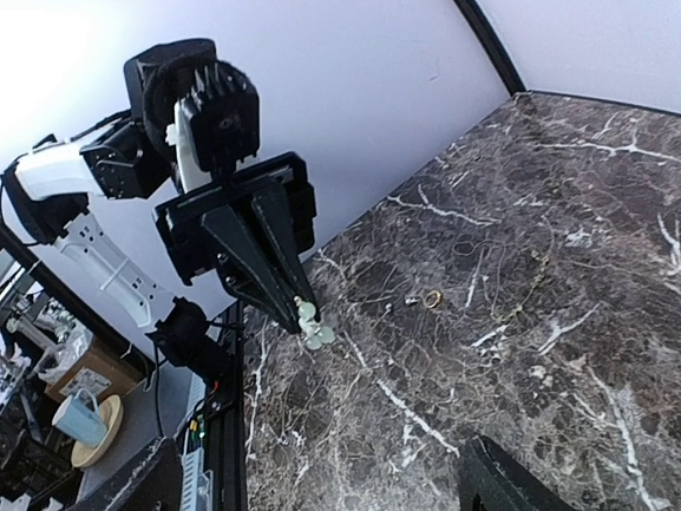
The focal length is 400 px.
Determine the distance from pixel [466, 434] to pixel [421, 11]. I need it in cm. Looks like 71.7 centimeters.
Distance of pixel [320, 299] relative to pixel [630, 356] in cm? I get 44.9 centimeters.
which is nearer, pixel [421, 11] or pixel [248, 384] Pretty sure it's pixel [248, 384].
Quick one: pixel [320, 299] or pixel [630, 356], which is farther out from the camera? It's pixel [320, 299].
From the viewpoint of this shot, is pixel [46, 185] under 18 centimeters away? No
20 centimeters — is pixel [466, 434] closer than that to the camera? No
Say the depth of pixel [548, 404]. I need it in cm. Somewhere near 27.9 centimeters.
